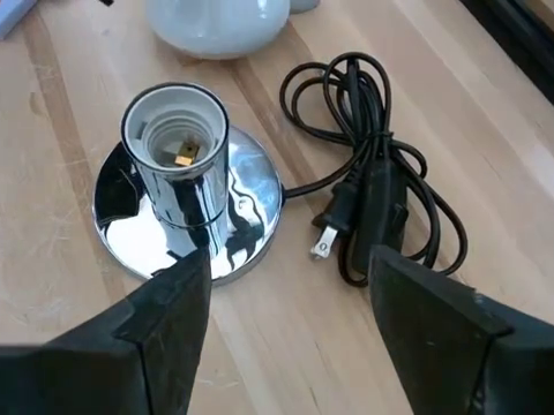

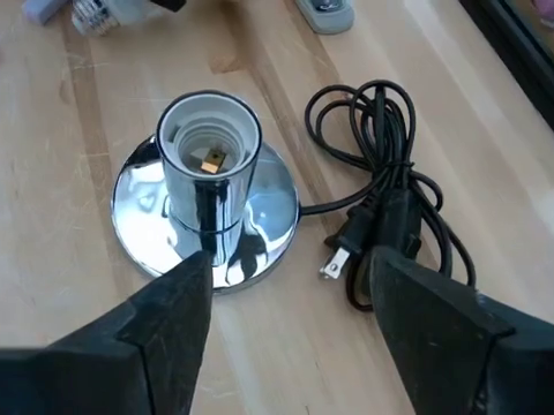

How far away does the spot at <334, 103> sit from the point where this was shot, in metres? About 0.240 m
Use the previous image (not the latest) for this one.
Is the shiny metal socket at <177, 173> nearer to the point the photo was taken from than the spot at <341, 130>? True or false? True
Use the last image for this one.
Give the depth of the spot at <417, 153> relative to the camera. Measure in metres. About 0.254 m
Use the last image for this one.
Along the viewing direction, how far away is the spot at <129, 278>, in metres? About 0.188 m
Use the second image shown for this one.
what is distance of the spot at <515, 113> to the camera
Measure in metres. About 0.285 m
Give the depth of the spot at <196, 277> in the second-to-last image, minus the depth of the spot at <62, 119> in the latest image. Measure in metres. -0.129 m
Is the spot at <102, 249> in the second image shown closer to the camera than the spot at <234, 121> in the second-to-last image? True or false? True
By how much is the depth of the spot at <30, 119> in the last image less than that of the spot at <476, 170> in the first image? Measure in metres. 0.033 m
